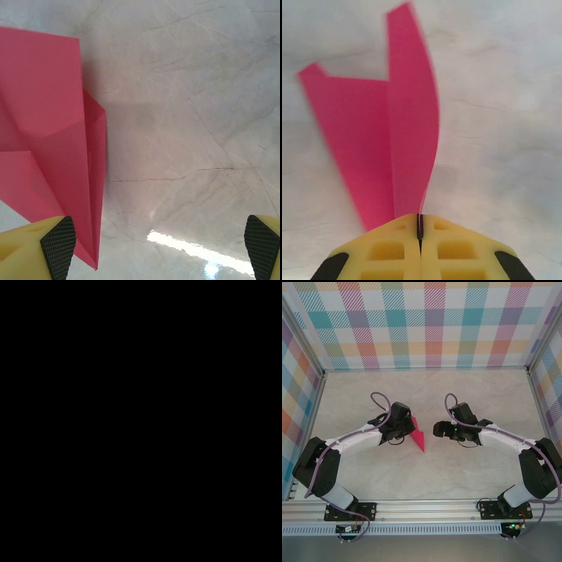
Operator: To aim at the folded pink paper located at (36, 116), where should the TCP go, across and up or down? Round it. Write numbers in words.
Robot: left nine centimetres, up two centimetres
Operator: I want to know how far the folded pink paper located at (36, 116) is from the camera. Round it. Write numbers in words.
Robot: sixteen centimetres
